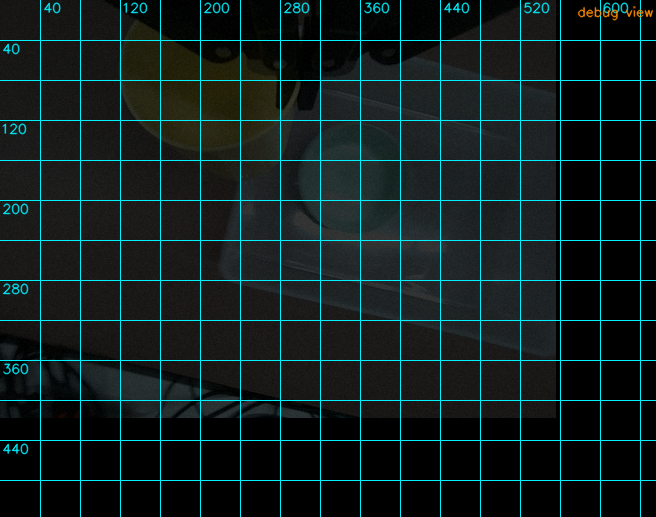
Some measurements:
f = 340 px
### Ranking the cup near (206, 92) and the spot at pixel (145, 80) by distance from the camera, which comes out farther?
The cup near (206, 92)

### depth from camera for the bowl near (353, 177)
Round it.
41 centimeters

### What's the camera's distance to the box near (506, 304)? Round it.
38 centimeters

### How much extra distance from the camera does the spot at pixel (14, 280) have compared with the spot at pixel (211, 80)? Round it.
20 centimeters

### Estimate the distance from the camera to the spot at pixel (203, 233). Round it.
40 centimeters

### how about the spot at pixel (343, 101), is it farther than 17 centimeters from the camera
Yes

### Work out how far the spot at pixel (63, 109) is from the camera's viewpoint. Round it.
40 centimeters

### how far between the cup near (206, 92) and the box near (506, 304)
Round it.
39 centimeters

